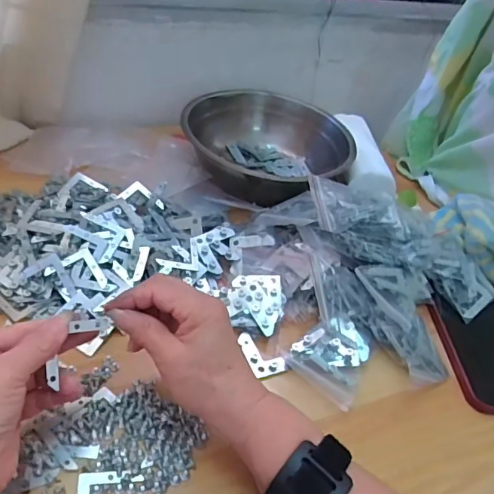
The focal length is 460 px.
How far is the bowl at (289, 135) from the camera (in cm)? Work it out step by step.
Edge pixels: (179, 119), (347, 174)
Real size ≈ 22.8 cm
Size in pixels = √((347 − 179)² + (174 − 119)²) = 177 px
Depth = focal length × real size / size in pixels = 460 × 22.8 / 177 = 59.3 cm
